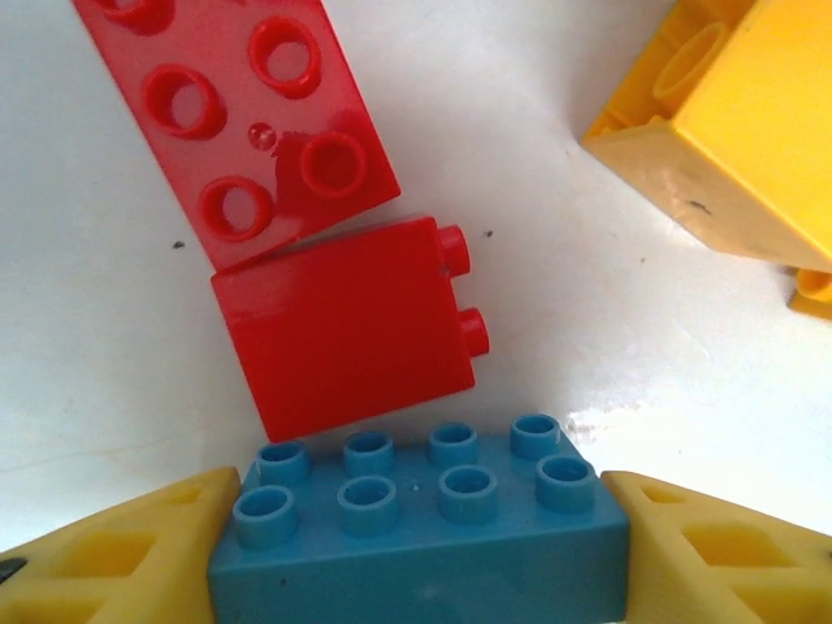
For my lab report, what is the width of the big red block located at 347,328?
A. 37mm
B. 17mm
A
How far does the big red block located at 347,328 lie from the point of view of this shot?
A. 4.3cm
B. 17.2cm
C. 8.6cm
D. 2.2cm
C
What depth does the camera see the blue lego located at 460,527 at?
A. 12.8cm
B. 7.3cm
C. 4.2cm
B
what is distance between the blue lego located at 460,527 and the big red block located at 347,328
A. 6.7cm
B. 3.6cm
B
